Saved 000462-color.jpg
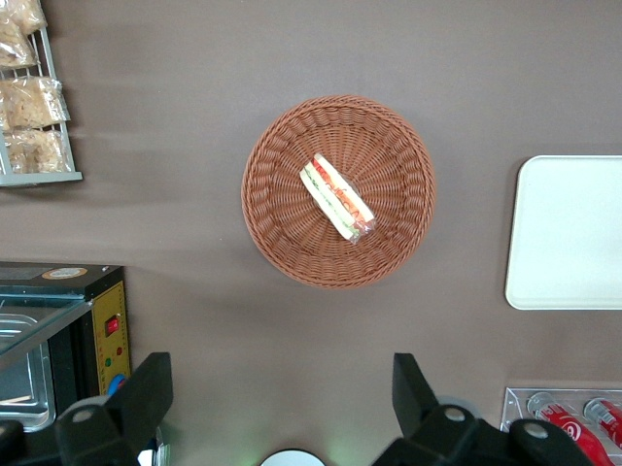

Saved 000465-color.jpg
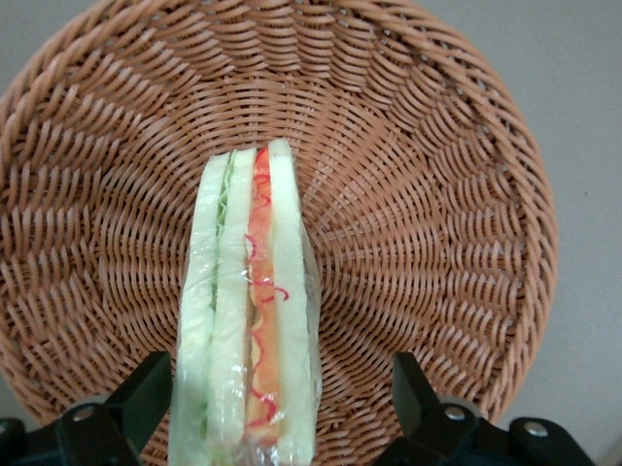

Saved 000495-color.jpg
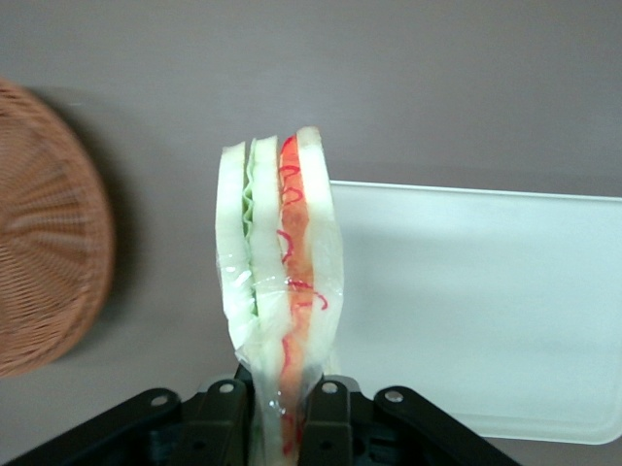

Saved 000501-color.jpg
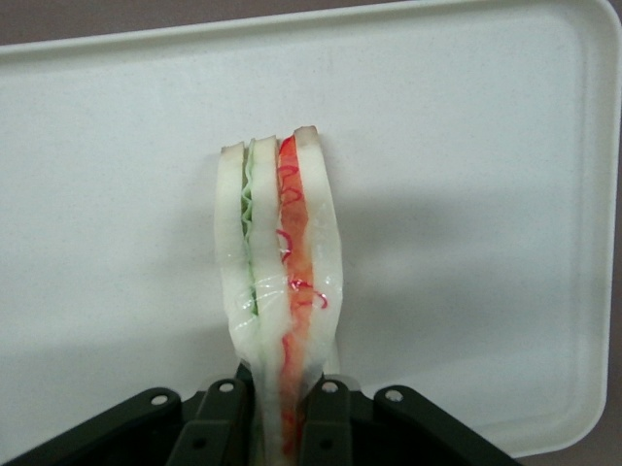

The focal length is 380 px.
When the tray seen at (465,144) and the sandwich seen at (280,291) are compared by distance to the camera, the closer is the sandwich.
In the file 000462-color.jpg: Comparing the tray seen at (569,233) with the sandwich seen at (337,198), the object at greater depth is the tray.
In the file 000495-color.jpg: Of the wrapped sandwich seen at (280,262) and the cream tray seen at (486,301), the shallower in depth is the wrapped sandwich.
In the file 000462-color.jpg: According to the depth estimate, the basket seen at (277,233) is 61.8 centimeters from the camera.
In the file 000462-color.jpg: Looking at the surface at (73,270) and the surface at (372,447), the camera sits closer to the surface at (73,270).
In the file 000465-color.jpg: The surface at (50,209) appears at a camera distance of 20.5 centimeters.
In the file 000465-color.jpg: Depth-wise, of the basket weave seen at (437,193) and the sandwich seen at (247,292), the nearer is the sandwich.
